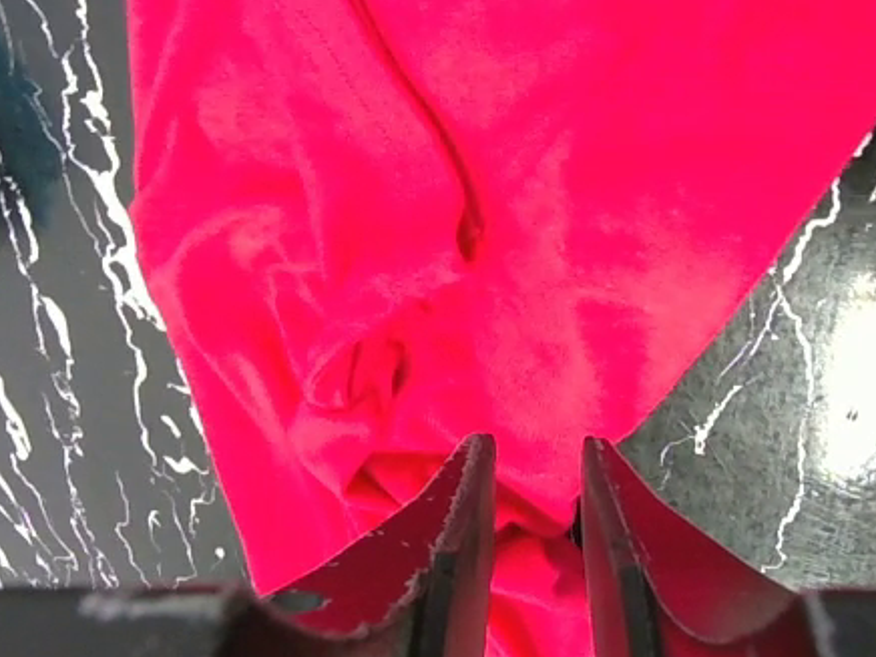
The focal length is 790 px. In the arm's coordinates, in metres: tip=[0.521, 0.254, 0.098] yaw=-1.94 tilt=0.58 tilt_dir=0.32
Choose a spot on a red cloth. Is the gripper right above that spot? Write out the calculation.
Red cloth: at (489, 121)
Spot straight below the gripper: (639, 316)
Gap right in the image ~ -0.041 m
Gap up in the image ~ 0.048 m
Image right, in the arm's axes = (cos(yaw), sin(yaw)) = (cos(-1.94), sin(-1.94)) = (-0.361, -0.933)
Image up, in the arm's axes = (-sin(yaw), cos(yaw)) = (0.933, -0.361)
Move = gap right * image right + gap up * image up = -0.041 * (-0.361, -0.933) + 0.048 * (0.933, -0.361) = (0.060, 0.021) m
Target = tip + move = (0.521, 0.254) + (0.060, 0.021) = (0.581, 0.275) m
Distance to move = sqrt(0.060**2 + 0.021**2) = 0.064 m
Lined up (within 0.02 m)? 0.064 >= 0.02, so no
